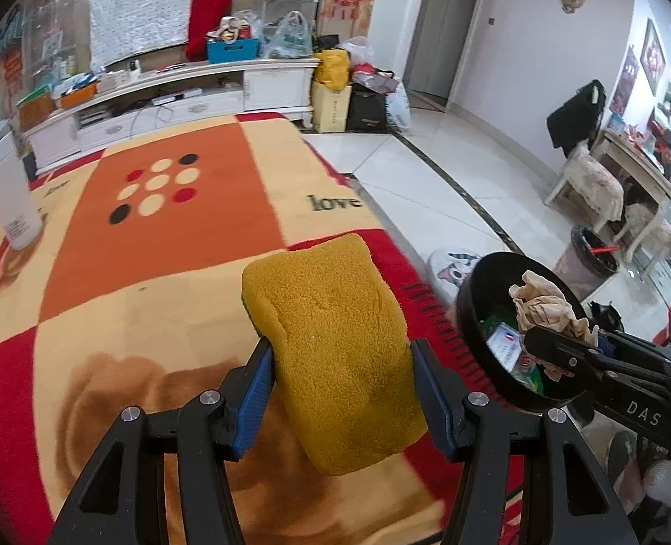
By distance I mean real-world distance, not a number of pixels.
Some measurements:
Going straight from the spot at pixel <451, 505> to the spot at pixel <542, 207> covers 204 cm.
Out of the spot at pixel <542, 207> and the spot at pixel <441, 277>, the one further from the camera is the spot at pixel <542, 207>.
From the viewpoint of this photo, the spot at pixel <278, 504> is 11 cm away.
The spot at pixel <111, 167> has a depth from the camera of 31 cm.
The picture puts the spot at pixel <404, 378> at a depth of 11 cm.
